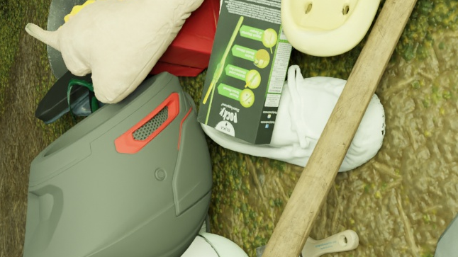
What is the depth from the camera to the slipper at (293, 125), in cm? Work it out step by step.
Edges: (203, 124), (368, 161)
Real size across the line of sight ≈ 17.5 cm
Size in pixels = √((368 - 203)² + (161 - 124)²) = 169 px
Focal length ≈ 650 px
Depth = focal length · real size / size in pixels = 650 · 17.5 / 169 = 67.3 cm
